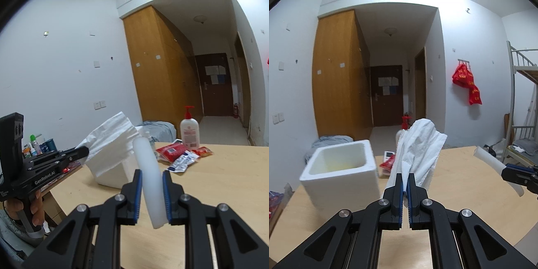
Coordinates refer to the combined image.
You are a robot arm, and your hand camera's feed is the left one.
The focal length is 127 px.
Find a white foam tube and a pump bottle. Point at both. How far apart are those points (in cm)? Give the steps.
White foam tube: at (149, 165), depth ≈ 12.8 cm
Pump bottle: at (189, 132), depth ≈ 52.3 cm
Gap in the image plane ≈ 17.3 cm
Depth gap = 52.3 - 12.8 = 39.5 cm
Straight-line distance = sqrt(gap in the image plane^2 + depth gap^2) = sqrt(17.3^2 + 39.5^2) = 43.1 cm
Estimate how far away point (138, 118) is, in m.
2.041
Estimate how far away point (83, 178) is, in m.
0.495
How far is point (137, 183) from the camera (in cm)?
9.6
